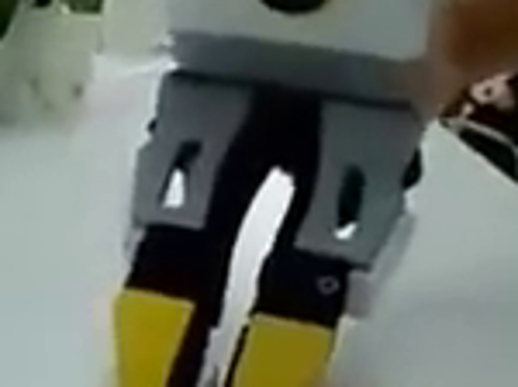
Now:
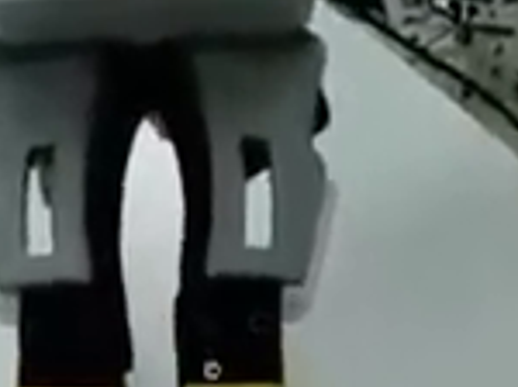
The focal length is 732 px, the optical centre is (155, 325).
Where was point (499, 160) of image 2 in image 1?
out of view
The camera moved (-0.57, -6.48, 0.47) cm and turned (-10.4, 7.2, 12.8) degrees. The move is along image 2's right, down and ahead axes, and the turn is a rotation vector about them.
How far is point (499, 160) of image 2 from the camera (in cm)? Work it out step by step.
In image 1: out of view, so can't triangulate
Depth ≈ 42.6 cm
